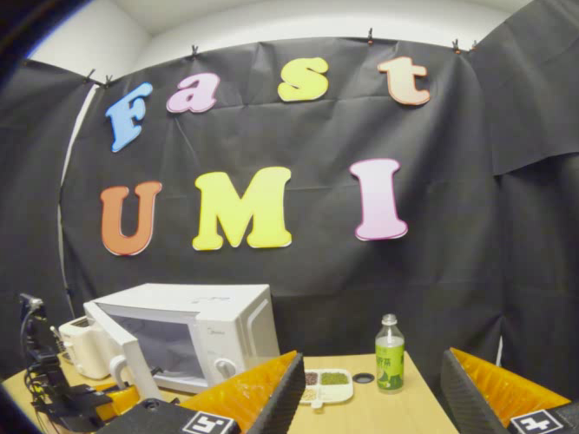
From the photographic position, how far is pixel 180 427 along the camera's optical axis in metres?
0.059

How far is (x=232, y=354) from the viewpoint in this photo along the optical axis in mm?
461

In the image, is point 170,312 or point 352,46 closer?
point 170,312

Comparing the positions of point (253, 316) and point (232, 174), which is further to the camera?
point (232, 174)

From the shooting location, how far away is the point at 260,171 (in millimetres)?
949

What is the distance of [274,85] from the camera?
0.991 meters

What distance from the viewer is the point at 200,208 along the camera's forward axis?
974 mm

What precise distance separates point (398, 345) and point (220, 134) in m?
0.954

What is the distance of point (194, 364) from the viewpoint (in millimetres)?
615

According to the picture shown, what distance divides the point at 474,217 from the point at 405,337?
51.9 cm

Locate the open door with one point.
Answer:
(129, 354)

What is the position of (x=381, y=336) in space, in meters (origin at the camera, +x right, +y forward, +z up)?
(0.184, 0.512, -0.286)

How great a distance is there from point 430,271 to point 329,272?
1.076 feet

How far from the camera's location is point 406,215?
82.6 centimetres

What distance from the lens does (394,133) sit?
0.881 metres

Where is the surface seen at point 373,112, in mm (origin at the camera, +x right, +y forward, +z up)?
(275, 900, 432)

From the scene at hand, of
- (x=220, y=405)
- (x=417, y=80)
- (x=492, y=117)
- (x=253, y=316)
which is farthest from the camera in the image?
(x=417, y=80)

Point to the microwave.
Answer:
(213, 324)

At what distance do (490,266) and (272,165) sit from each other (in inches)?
33.37
